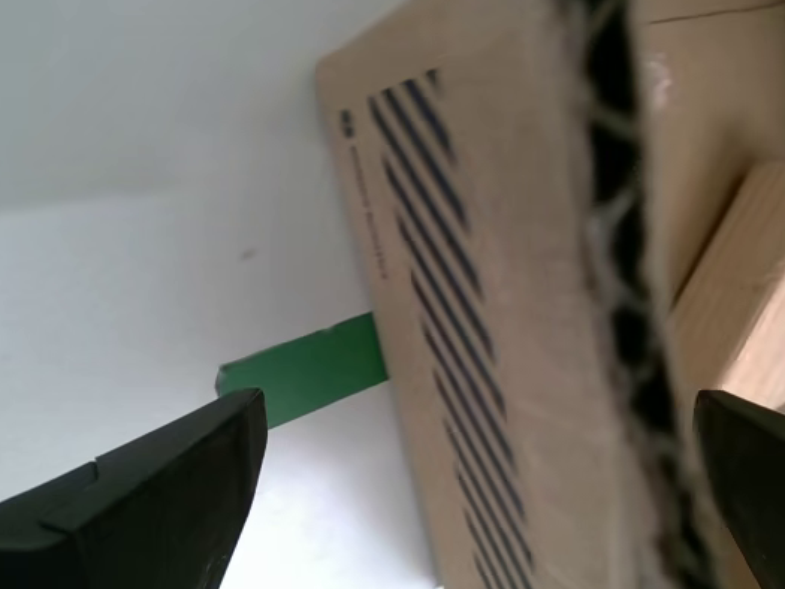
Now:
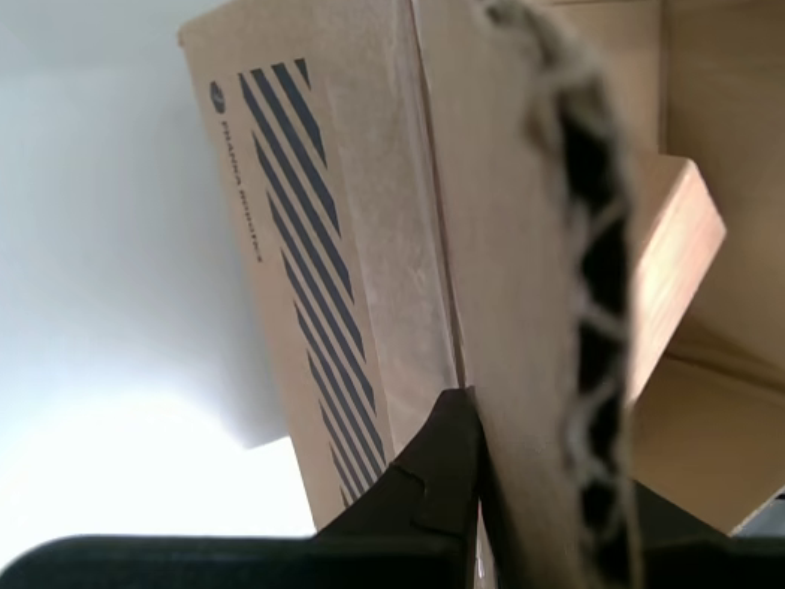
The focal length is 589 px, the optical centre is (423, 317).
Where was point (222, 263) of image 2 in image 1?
[346, 292]
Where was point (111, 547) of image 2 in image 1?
on the gripper
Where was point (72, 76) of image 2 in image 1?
[211, 110]
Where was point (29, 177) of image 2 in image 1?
[170, 208]
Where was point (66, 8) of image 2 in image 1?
[209, 46]
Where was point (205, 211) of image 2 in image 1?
[331, 239]
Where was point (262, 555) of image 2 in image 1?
on the gripper
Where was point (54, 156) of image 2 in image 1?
[193, 187]
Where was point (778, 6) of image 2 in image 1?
out of view
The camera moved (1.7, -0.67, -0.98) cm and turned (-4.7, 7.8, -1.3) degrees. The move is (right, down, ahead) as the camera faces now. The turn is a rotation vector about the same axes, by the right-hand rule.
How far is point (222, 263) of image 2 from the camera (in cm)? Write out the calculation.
In image 1: (346, 292)
Lens distortion: small
Without the rotation = (346, 292) rotated by (4.7, -7.8, 1.3) degrees = (263, 239)
Parallax in x = 263 − 222 = 41 px
Pixels from centre = 263 − 423 = -160 px
Depth = (focal length × move right − pixels from centre × move ahead) / parallax = (589 × 1.7 − (-160) × (-0.98)) / 41 = (1001.3 − 156.8) / 41 = 844.5 / 41 = 20.6 cm
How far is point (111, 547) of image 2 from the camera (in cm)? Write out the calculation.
In image 1: it moves with the camera, so can't triangulate
Estimated depth ≈ 3.4 cm
